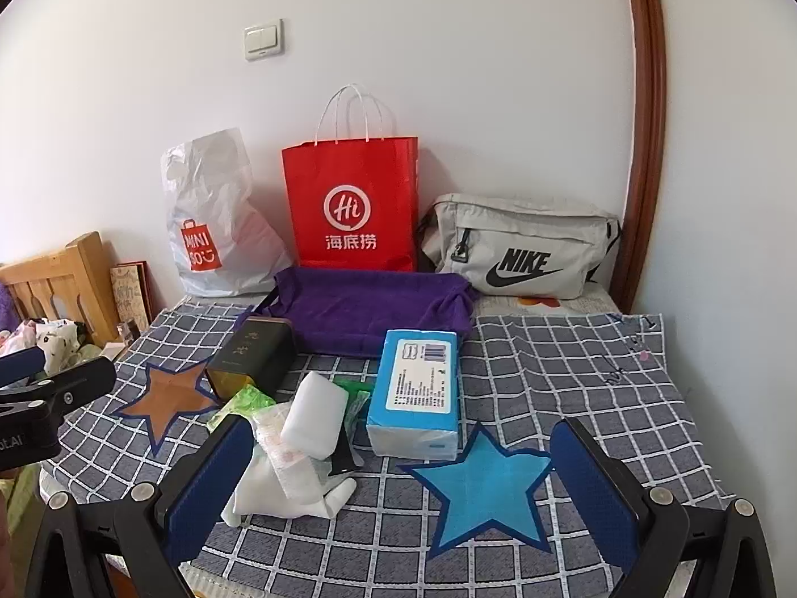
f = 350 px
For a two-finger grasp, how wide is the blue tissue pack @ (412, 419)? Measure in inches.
3.5 in.
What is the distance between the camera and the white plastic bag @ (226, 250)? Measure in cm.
56.5 cm.
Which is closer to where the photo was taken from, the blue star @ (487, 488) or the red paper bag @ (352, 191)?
The blue star.
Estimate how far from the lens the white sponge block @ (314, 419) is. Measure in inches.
12.6 in.
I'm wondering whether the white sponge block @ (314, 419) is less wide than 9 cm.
Yes.
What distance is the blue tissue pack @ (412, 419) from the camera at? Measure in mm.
328 mm.
